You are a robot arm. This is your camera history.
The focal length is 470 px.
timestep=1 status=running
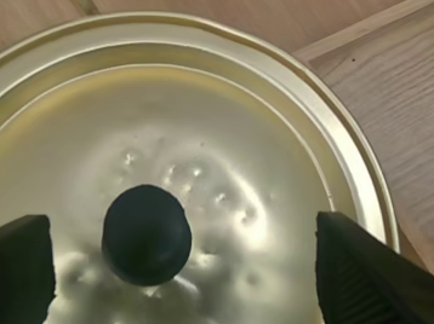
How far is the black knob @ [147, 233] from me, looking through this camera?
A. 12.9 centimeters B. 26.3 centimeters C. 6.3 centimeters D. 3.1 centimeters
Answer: A
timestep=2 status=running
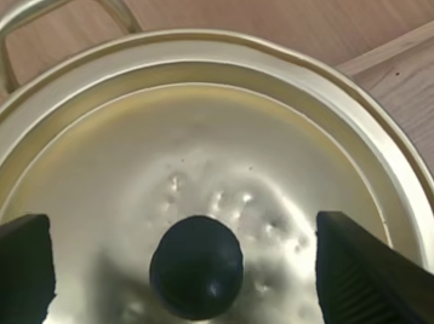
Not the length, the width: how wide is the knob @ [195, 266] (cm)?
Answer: 2.5 centimeters
